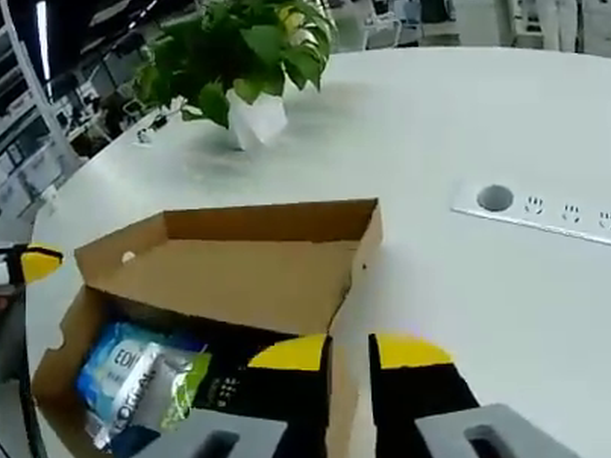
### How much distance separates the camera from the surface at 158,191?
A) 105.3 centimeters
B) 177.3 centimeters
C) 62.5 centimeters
C) 62.5 centimeters

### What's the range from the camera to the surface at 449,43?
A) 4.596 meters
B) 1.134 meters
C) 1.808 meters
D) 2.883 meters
D) 2.883 meters

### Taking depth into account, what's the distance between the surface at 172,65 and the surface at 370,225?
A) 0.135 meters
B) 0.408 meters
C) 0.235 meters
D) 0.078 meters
B) 0.408 meters

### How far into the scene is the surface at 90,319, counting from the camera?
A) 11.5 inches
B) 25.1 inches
A) 11.5 inches

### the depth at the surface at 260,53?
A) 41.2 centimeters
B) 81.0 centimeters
A) 41.2 centimeters

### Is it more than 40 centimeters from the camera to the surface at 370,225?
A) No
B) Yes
A) No

